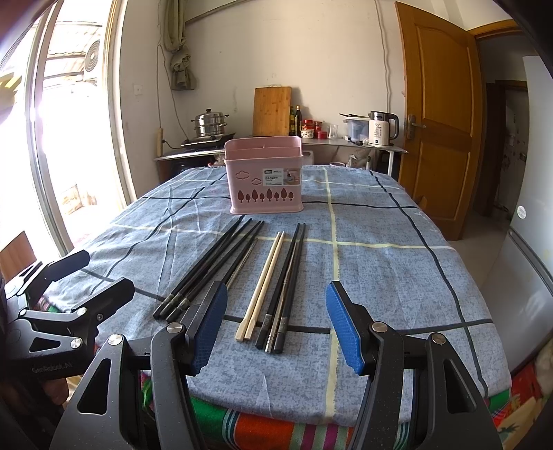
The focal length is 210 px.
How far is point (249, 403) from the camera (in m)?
0.125
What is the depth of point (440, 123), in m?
1.025
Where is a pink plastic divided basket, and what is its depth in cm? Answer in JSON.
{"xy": [263, 168], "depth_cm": 37.4}
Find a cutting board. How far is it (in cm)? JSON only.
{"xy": [271, 102], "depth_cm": 148.8}
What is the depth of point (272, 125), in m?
1.568
